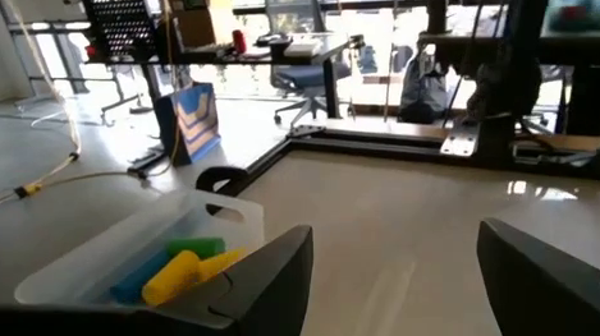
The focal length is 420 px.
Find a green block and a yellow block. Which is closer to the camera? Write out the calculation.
Green block: pixel (207, 247), depth ≈ 46.1 cm
Yellow block: pixel (177, 277), depth ≈ 41.7 cm
Comparison: 41.7 < 46.1
Closer to the camera: yellow block
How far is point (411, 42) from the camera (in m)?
3.359
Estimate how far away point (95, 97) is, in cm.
417.4
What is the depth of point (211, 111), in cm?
312.2
